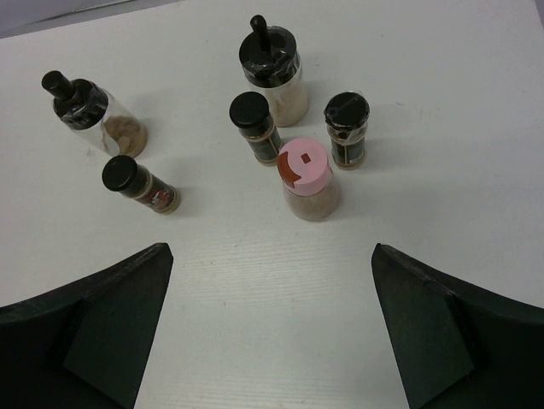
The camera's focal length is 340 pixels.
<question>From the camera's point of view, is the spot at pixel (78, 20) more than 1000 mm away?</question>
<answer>No.</answer>
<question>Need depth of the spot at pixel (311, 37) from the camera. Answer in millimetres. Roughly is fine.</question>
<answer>468</answer>
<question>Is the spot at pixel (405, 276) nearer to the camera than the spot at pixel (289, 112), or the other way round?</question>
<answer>spot at pixel (405, 276)</answer>
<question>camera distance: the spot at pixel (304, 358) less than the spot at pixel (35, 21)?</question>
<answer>Yes.</answer>
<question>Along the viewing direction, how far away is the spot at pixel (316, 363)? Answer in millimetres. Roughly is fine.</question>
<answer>352</answer>
